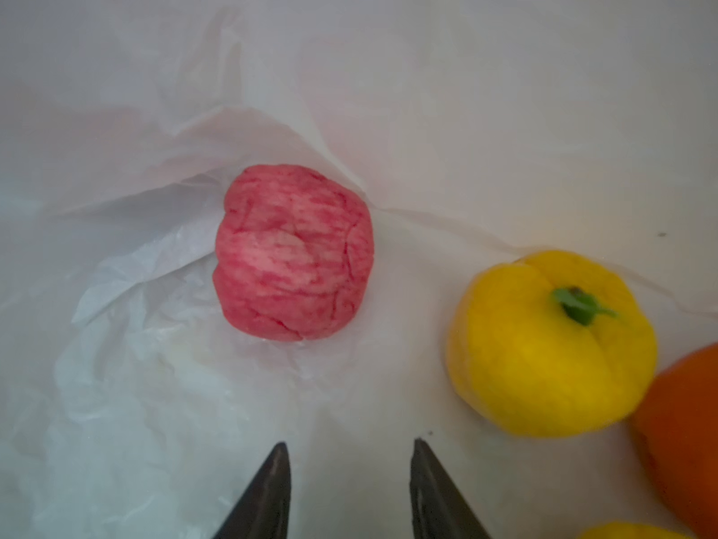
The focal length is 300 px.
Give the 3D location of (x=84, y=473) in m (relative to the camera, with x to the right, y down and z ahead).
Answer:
(-0.100, 0.069, 0.104)

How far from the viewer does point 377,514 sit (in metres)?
0.104

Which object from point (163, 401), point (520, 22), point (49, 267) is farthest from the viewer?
point (520, 22)

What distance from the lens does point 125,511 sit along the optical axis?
3.90 inches

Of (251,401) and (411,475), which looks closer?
(411,475)

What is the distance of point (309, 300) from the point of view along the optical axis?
100 mm

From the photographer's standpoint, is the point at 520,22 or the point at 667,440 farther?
the point at 520,22

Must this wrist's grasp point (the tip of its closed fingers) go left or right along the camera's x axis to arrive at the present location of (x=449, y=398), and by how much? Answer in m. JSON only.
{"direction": "right", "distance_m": 0.040}

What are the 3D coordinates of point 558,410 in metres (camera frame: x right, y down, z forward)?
(0.059, 0.039, 0.090)

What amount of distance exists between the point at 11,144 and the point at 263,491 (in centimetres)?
24.6

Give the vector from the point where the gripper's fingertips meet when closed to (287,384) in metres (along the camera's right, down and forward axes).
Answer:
(-0.028, -0.009, 0.031)

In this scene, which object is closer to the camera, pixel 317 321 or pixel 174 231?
pixel 317 321

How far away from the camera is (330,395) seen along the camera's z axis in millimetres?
124

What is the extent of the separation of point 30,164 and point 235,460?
0.654 ft

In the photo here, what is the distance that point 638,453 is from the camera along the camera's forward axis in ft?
0.399

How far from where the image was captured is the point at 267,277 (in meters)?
0.097

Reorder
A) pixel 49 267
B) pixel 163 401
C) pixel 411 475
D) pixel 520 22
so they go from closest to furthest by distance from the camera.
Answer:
pixel 411 475, pixel 163 401, pixel 49 267, pixel 520 22

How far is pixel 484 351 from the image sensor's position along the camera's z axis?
0.324 feet

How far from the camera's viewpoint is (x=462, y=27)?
257 millimetres

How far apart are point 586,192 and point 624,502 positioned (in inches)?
6.67

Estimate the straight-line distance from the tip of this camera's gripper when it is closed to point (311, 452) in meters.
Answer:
0.027

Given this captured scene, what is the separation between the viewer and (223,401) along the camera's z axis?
0.119 m

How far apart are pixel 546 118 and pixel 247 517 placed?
0.284 meters

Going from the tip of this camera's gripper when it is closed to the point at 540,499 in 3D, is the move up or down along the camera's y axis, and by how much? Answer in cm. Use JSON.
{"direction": "down", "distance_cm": 2.6}

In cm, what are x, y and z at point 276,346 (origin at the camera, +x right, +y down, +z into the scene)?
(-3.7, 3.2, 13.3)

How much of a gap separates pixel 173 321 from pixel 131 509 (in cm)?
6.6
